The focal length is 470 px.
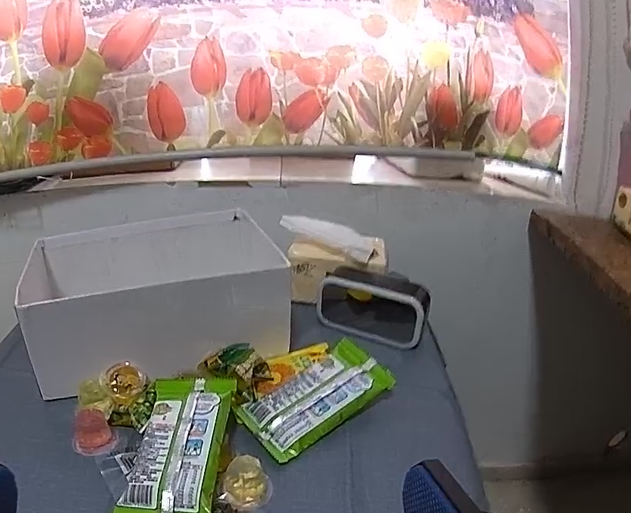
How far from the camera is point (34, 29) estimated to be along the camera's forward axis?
606 millimetres

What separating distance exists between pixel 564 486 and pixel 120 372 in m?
1.209

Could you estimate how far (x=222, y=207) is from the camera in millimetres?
790

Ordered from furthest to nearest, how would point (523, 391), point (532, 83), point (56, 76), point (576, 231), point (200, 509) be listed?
point (523, 391) → point (532, 83) → point (576, 231) → point (56, 76) → point (200, 509)

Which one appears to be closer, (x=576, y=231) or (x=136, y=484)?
(x=136, y=484)

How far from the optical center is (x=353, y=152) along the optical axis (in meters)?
0.779

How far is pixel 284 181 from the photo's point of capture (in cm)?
78.0

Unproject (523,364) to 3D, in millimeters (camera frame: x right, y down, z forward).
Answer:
(468, 213, 937)

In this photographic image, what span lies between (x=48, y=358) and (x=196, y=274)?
274 mm

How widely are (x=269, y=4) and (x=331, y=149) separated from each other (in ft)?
0.856

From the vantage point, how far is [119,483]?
0.336 meters

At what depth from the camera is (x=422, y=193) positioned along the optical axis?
792mm

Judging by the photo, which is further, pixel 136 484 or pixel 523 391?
pixel 523 391

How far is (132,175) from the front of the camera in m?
0.812

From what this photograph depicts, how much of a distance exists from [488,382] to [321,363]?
2.069 feet

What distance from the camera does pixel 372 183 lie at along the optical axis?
789 mm

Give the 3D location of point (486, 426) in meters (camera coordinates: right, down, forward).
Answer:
(0.422, 0.376, 1.002)

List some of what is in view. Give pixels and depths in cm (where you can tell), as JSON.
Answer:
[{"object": "tissue pack", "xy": [334, 255], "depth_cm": 62.0}, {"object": "open white box", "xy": [152, 300], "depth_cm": 43.6}, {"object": "black clock", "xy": [373, 307]}]
